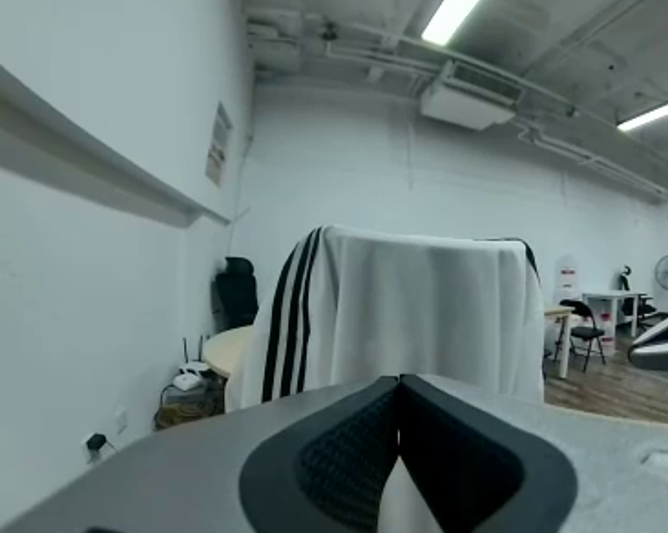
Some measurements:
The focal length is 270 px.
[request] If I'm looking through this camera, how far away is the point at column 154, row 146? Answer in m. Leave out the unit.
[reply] 1.131
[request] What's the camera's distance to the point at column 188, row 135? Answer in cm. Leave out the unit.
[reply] 145.3
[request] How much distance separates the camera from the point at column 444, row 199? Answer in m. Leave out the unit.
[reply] 2.938
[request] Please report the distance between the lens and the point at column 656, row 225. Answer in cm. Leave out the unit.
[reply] 357.1
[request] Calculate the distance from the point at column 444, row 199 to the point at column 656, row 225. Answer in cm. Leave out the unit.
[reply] 595.9
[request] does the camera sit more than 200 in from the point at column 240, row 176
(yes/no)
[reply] No.
